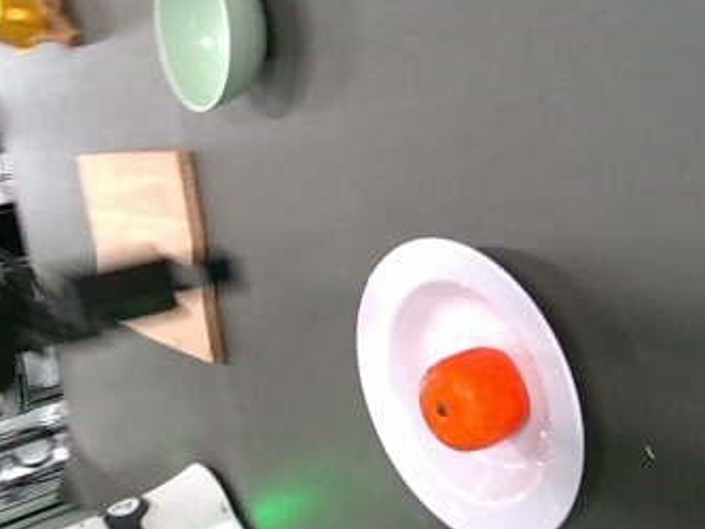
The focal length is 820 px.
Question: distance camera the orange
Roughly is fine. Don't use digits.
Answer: five hundred nineteen millimetres

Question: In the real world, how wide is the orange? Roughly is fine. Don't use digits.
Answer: sixty-nine millimetres

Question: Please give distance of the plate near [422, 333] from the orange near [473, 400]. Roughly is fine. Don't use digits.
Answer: one hundred four millimetres

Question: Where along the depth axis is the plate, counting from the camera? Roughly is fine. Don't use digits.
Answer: six hundred twelve millimetres

